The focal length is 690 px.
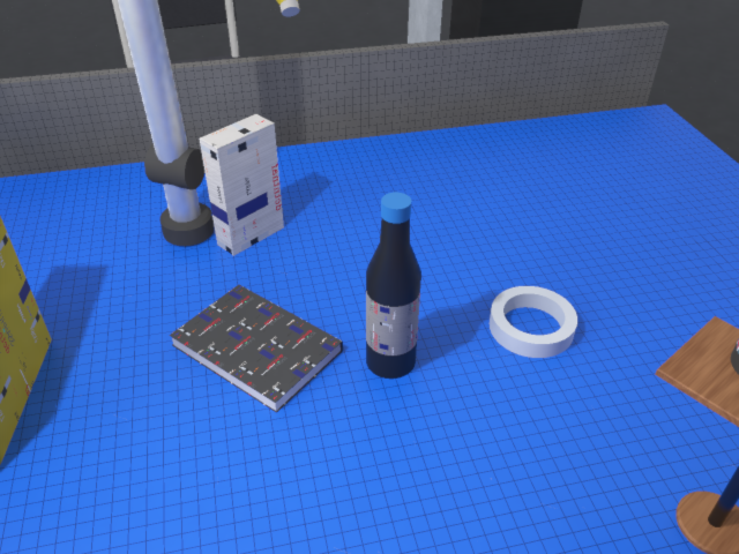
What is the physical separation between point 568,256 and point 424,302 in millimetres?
235

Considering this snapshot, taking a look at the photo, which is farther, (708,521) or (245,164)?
(245,164)

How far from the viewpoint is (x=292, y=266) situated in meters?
0.975

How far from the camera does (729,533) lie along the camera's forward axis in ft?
2.163

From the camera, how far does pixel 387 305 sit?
2.432ft

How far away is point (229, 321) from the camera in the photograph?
2.831 ft

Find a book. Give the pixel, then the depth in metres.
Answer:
(258, 346), 0.830 metres

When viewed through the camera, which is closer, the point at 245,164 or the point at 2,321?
the point at 2,321

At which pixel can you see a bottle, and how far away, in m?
[393, 293], 0.730 m

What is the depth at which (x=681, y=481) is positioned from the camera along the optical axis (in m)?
0.712

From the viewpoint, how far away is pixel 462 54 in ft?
4.191

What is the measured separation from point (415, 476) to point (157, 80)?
1.833ft

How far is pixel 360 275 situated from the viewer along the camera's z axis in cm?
96.0

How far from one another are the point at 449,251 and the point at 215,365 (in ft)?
1.244

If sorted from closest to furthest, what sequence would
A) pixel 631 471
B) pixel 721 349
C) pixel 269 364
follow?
1. pixel 721 349
2. pixel 631 471
3. pixel 269 364

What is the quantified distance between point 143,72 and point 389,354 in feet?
1.486

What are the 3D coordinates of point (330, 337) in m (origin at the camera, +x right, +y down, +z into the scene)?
(-0.047, 0.074, 0.842)

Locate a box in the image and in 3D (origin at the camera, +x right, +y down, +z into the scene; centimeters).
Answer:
[243,182], at (-17.1, -12.7, 93.9)

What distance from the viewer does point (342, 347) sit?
2.773 ft

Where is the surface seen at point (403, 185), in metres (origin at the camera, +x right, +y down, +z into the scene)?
(0.056, -0.150, 1.135)
